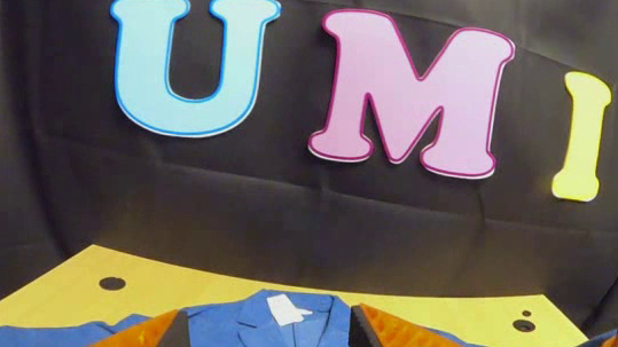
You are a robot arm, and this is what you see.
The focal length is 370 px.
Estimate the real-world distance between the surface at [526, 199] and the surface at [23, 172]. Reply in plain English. 114.7 cm
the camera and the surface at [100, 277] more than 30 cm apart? yes
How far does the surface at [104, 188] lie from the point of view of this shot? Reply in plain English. That's 70.1 cm.
